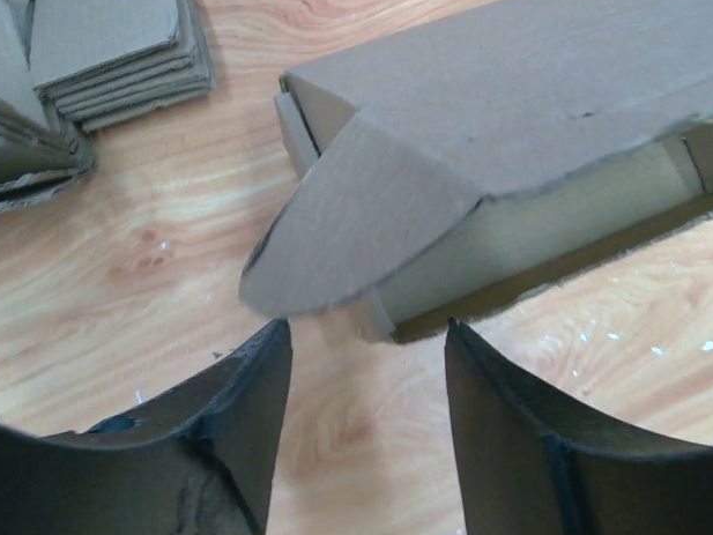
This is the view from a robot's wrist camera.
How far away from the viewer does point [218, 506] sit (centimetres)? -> 7.7 cm.
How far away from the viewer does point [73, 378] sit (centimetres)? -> 19.7 cm.
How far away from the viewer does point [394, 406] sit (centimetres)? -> 20.4 cm.
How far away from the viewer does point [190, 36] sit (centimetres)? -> 18.4 cm.
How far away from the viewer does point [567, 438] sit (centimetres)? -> 6.6 cm.
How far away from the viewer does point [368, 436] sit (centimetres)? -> 20.1 cm.
